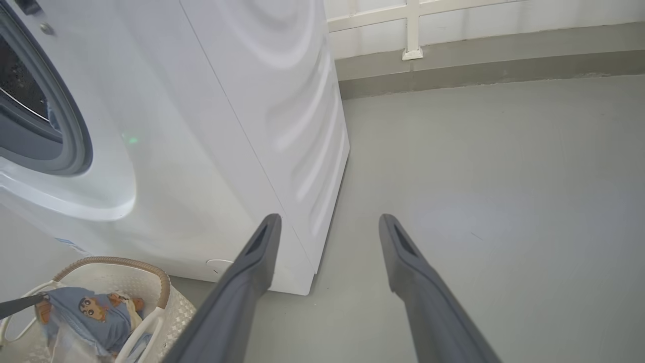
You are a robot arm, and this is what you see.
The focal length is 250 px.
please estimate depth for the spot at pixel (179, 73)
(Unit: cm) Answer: 18 cm
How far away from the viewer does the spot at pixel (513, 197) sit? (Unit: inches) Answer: 18 in
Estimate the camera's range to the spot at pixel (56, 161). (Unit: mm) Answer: 315 mm
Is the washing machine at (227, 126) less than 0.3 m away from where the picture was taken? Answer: yes
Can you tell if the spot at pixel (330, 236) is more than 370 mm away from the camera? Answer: yes
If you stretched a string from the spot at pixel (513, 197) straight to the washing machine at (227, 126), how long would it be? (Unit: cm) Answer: 52 cm
